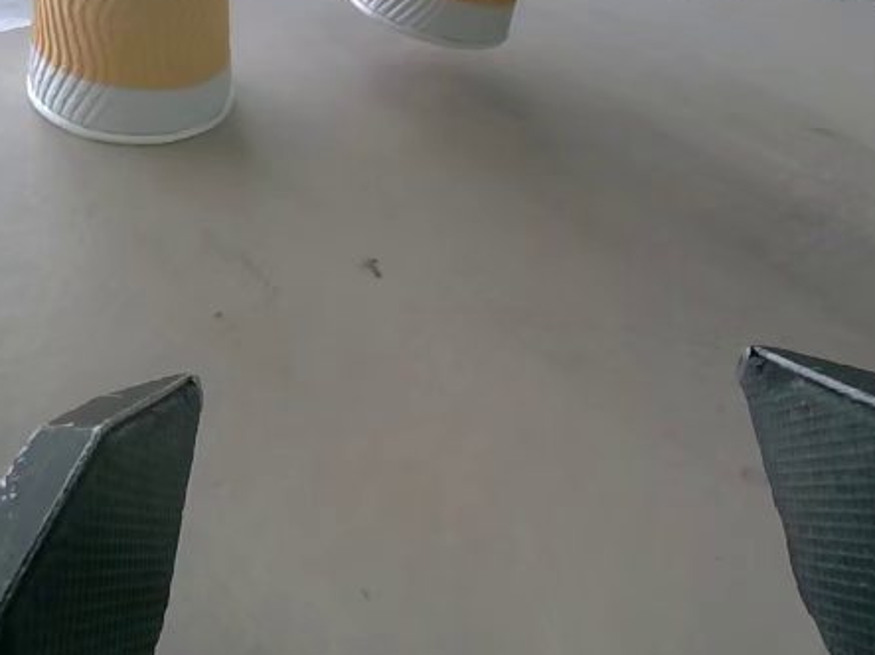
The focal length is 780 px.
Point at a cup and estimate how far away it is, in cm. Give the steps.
Position in the image: (129, 28)
Edges: (34, 9), (228, 9)
Size in the image = 228 - 34 = 194 px
Real size: about 5.7 cm
Depth = focal length * real size / size in the image = 780 * 5.7 / 194 = 22.9 cm
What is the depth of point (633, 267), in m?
0.27
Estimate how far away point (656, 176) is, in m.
0.32
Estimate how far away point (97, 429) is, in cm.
7.7
